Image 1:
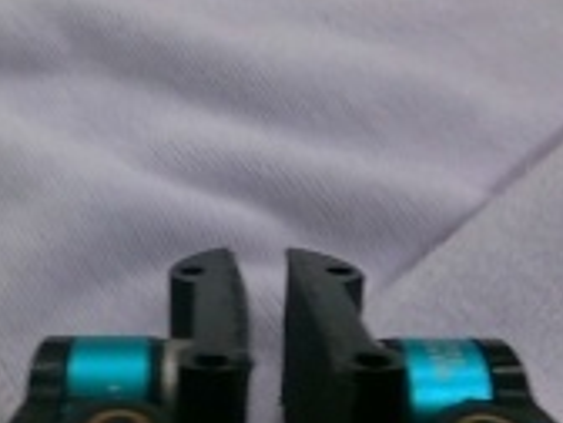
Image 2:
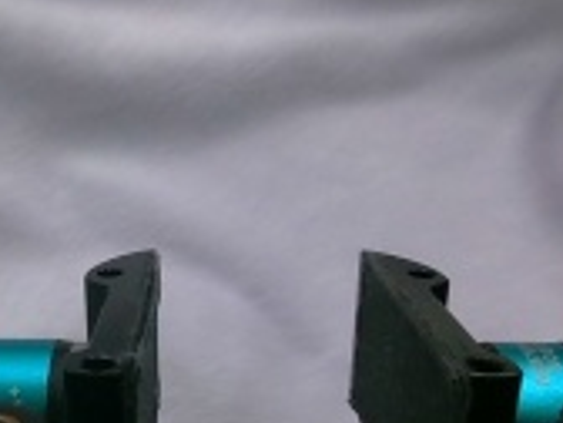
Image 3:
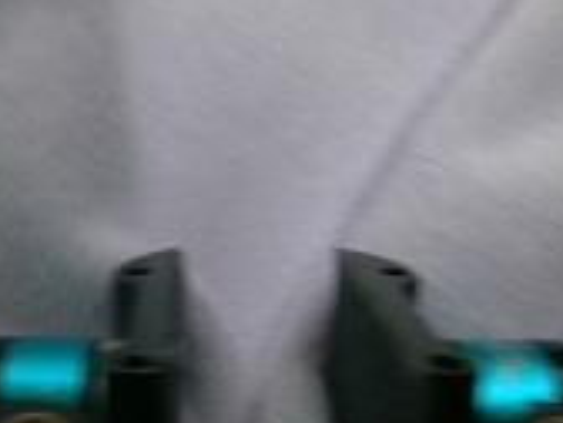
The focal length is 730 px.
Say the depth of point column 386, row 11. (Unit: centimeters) About 14.2 cm.
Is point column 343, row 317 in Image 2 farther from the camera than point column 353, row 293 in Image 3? Yes.
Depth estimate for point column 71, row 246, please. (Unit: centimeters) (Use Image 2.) About 20.1 cm.
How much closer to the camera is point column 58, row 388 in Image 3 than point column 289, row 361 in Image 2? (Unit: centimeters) 11.0 cm.
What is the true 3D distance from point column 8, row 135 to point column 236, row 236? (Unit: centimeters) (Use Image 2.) About 7.7 cm.
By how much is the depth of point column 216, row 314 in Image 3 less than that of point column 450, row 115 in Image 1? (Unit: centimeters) 7.1 cm.
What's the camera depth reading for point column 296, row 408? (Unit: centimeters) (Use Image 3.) About 9.7 cm.
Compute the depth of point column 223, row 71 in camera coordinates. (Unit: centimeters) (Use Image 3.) About 13.0 cm.
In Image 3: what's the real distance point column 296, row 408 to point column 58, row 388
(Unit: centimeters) About 3.5 cm.
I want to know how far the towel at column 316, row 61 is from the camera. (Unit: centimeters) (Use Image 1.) About 17.9 cm.
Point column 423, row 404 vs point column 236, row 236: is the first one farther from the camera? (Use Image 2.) No.
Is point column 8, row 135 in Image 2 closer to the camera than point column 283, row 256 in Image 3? No.
